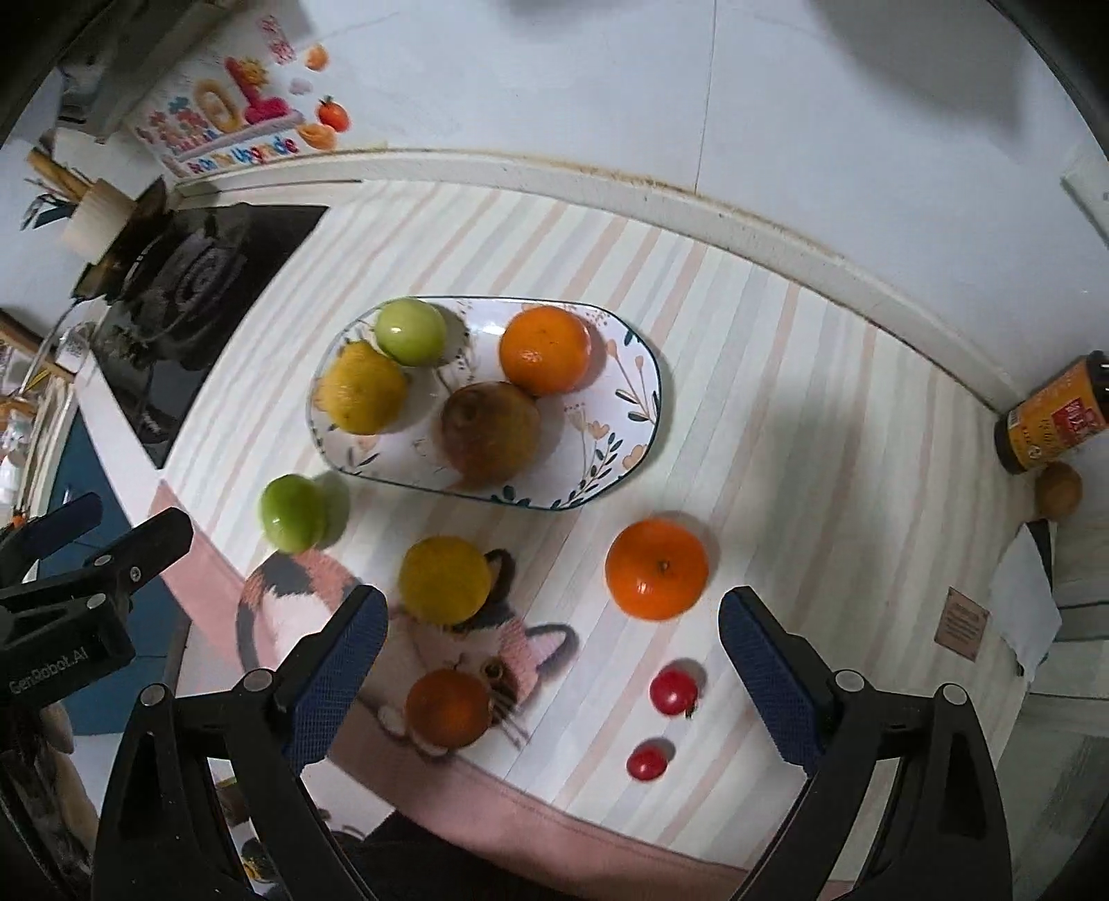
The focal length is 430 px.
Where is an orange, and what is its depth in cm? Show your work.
Pixel: (545, 345)
Edge pixels: (499, 351), (589, 351)
Apparent size = 589 - 499 = 90 px
Physical size: about 5.9 cm
Depth = focal length * physical size / apparent size = 430 * 5.9 / 90 = 28.2 cm
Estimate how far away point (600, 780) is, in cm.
23.3
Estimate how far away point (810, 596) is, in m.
0.250
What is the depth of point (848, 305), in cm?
30.2
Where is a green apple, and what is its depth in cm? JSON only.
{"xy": [409, 330], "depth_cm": 28.2}
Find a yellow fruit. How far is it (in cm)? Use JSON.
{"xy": [364, 389], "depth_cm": 26.2}
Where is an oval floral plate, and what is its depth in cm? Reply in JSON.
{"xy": [598, 430], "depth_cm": 29.1}
